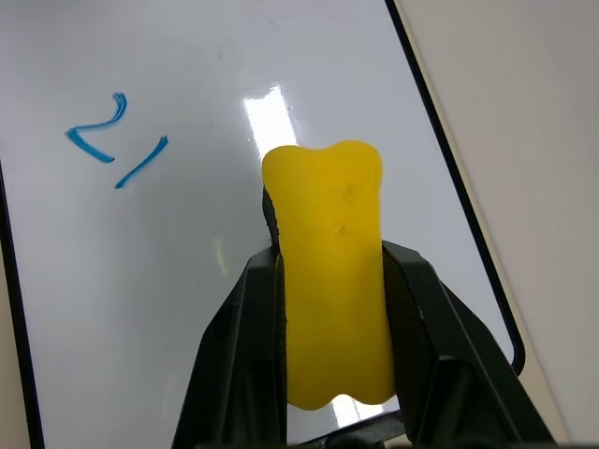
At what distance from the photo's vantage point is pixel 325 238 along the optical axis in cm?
8.9

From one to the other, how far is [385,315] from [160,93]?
133mm

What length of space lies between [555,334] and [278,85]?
0.175 metres

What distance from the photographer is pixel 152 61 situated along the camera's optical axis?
0.161 meters

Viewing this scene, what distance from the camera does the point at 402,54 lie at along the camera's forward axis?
17.4cm

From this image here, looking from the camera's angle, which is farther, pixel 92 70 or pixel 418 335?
pixel 92 70

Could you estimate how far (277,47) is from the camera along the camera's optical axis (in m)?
0.166

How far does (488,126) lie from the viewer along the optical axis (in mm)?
188

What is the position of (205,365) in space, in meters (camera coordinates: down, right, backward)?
(0.024, -0.015, -0.062)

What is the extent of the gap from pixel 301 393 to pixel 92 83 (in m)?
0.153

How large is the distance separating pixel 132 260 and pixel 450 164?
0.479ft

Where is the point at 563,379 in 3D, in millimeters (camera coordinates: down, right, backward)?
(73, 126, -171)

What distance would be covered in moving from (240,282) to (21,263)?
0.370 ft

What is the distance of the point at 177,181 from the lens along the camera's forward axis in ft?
0.498

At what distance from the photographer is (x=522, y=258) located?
0.179 m

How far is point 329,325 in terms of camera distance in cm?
8.3

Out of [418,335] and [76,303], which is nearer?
[418,335]

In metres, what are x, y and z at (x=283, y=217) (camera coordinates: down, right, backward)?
(-0.002, -0.003, -0.090)

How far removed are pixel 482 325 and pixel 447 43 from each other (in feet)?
0.562

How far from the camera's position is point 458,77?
0.617 feet

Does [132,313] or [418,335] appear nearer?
[418,335]
